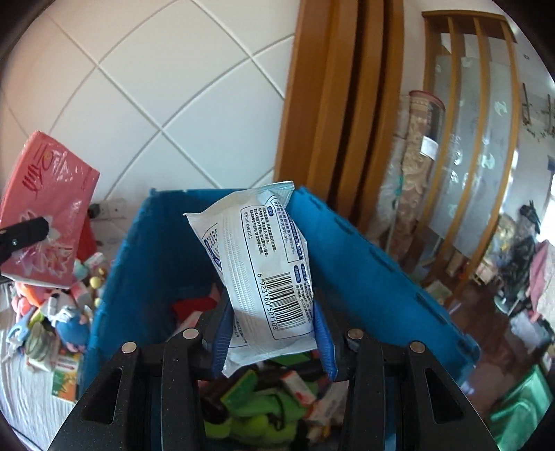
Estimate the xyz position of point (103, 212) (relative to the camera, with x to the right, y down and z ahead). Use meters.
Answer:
(-0.688, -0.093, 0.660)

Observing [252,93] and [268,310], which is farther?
[252,93]

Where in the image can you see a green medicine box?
[65, 377]

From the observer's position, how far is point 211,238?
0.12m

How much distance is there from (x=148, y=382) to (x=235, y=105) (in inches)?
31.66

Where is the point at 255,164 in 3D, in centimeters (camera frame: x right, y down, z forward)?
(-6.9, -27.7, 80.6)

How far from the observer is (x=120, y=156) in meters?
0.60

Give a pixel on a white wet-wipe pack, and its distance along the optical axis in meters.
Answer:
(263, 277), 0.102 meters

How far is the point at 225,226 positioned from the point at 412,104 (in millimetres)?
1143

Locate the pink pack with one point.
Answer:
(45,215)

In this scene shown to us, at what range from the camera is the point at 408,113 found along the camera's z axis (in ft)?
2.52

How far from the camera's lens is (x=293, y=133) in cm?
68.0

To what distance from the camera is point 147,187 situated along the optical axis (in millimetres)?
697

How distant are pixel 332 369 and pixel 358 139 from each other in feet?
2.76

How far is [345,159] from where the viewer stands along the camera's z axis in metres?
0.78

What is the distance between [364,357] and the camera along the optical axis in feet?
0.19

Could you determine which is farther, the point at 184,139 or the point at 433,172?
the point at 433,172

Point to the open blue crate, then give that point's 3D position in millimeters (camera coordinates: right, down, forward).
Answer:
[364, 277], at (161, 74, 350)

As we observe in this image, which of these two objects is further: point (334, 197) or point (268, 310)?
point (334, 197)

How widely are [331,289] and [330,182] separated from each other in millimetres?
477

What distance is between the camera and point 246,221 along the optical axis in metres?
0.11
